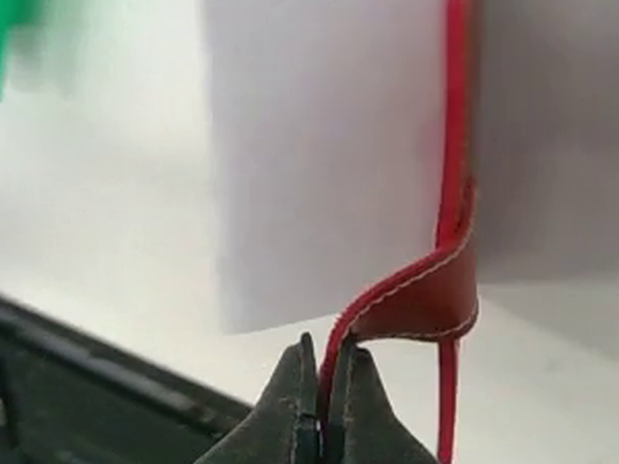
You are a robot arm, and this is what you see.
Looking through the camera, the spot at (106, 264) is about 36.1 cm away.
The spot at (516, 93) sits 20.7 cm from the camera.
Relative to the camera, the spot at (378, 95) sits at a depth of 20.0 cm.
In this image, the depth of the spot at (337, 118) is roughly 19.9 cm.
